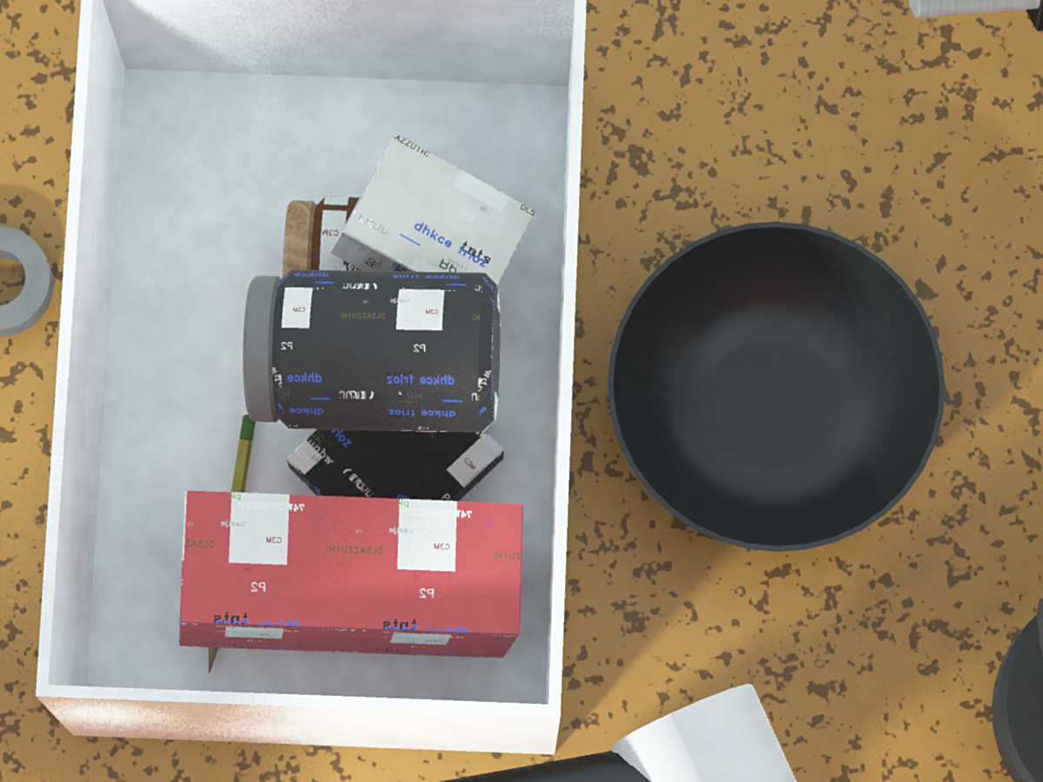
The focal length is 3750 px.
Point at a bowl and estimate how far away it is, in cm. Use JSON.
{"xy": [776, 387], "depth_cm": 206.4}
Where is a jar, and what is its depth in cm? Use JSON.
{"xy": [373, 350], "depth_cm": 188.7}
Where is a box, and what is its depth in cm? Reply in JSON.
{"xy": [430, 218], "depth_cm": 196.8}
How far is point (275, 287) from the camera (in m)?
1.912
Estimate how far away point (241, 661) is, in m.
2.032
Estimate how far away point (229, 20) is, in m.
2.004
